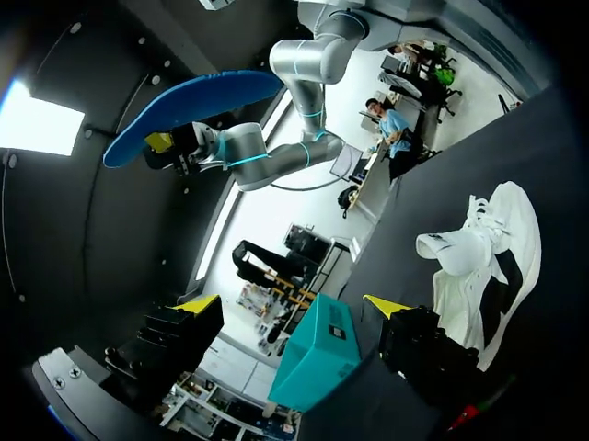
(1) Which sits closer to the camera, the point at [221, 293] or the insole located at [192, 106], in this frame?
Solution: the insole located at [192, 106]
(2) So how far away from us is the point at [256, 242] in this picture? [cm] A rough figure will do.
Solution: around 347 cm
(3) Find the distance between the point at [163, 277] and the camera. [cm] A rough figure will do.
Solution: around 322 cm
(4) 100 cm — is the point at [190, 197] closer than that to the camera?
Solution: no
